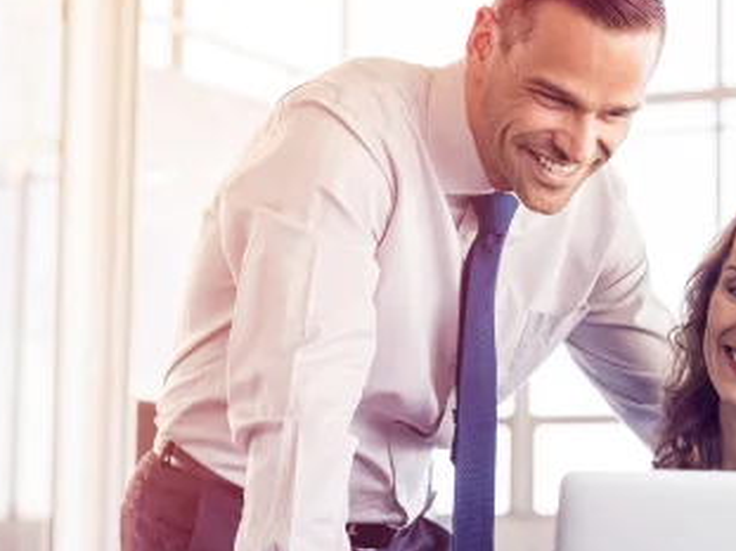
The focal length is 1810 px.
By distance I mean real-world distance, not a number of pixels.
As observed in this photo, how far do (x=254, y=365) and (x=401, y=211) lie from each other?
37 centimetres

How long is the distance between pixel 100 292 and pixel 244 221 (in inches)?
107

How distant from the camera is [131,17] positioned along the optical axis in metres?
4.67

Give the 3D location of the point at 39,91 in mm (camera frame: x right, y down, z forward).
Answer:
(-824, -463, 4596)

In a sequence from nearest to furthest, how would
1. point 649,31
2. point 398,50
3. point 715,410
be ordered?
point 649,31 < point 715,410 < point 398,50

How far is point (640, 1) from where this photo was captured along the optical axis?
1965mm

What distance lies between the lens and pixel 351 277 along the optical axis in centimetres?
186

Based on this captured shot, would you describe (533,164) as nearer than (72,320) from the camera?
Yes

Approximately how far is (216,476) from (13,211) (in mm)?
2522

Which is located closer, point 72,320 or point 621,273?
point 621,273

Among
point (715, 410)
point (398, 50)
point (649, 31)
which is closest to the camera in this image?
point (649, 31)

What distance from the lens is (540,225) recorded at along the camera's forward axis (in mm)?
2351

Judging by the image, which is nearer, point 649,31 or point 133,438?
point 649,31

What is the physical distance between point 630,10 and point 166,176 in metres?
2.84

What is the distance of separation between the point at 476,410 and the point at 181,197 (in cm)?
270

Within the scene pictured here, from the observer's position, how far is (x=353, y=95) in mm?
2087

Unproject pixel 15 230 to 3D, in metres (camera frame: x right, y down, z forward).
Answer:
(-0.88, -0.11, 4.60)

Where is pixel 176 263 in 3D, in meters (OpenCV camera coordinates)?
(-0.49, -0.03, 4.71)

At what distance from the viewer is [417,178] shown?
2.13 metres

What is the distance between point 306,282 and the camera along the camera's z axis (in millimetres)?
1816

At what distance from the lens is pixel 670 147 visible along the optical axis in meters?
4.10

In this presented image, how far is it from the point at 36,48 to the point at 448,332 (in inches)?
104

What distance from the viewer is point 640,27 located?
77.3 inches
